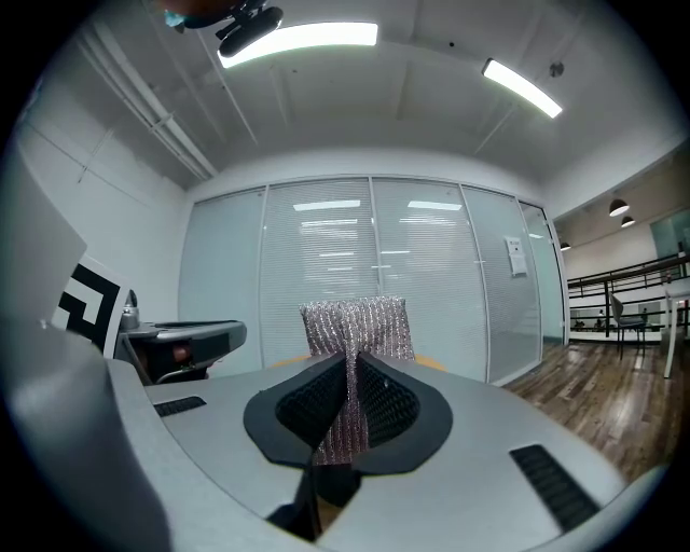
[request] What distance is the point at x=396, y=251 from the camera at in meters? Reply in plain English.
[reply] The point at x=396, y=251 has a depth from the camera of 1.40 m.
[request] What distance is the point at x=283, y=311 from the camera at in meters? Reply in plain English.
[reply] The point at x=283, y=311 has a depth from the camera of 1.29 m.
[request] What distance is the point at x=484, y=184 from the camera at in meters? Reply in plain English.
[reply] The point at x=484, y=184 has a depth from the camera of 1.57 m.
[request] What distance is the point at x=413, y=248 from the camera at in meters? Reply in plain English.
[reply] The point at x=413, y=248 has a depth from the camera of 1.41 m.
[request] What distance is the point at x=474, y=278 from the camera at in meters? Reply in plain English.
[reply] The point at x=474, y=278 has a depth from the camera of 1.39 m.
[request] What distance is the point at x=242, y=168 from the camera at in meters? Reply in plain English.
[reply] The point at x=242, y=168 has a depth from the camera of 1.49 m.
